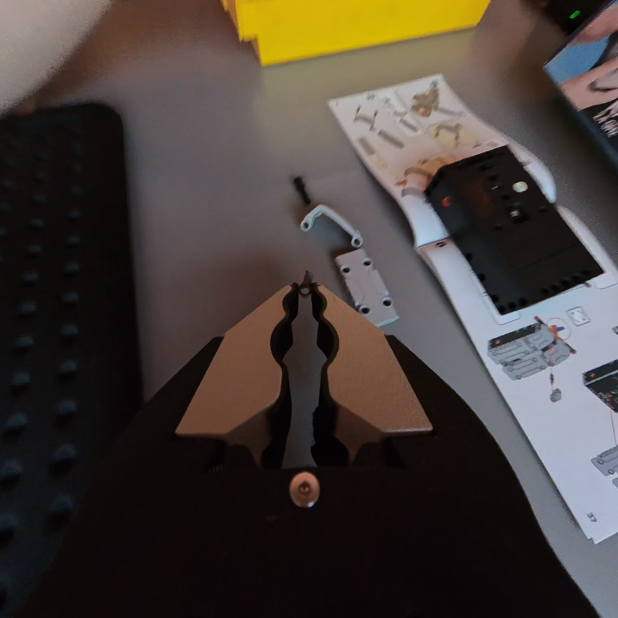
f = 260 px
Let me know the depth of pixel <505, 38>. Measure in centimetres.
29.9 cm.

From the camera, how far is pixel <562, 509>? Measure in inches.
5.3 in.

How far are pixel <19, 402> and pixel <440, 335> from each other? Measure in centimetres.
24.1 cm.

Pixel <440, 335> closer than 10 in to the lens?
Yes.

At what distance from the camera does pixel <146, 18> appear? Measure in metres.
0.309 m.

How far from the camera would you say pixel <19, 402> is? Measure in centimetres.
13.4 cm.

